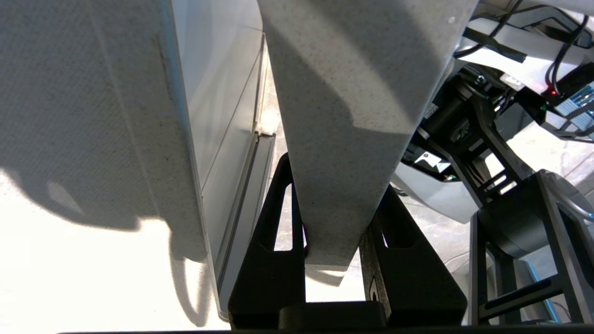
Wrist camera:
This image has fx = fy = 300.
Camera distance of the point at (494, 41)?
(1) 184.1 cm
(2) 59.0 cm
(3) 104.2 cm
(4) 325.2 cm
(2) 59.0 cm
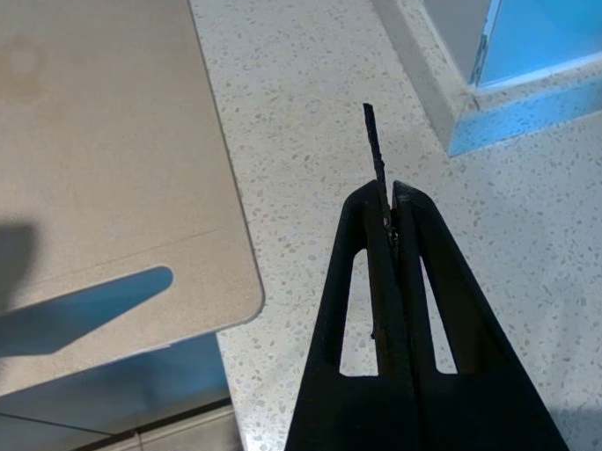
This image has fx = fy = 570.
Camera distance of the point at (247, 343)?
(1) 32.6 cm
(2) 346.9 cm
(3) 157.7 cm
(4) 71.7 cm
(1) 32.6 cm
